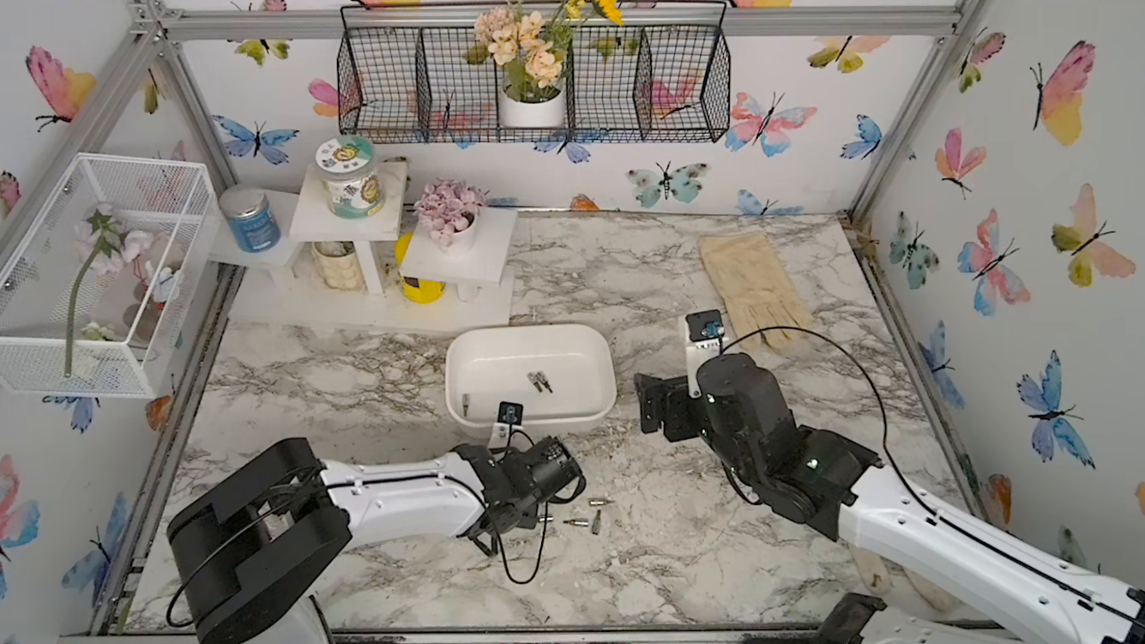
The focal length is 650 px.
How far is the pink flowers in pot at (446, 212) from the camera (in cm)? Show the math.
Edges: (415, 203), (476, 222)
True size ≈ 8.8 cm
Size in pixels = √((476 − 415)² + (222 − 203)²) = 64 px
Distance from the camera = focal length × true size ÷ size in pixels = 650 × 8.8 ÷ 64 = 89.4 cm
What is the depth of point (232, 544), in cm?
42.9
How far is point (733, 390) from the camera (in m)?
0.587
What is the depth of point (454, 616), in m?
0.801
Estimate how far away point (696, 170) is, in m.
1.190
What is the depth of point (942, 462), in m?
0.925
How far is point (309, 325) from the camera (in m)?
1.075
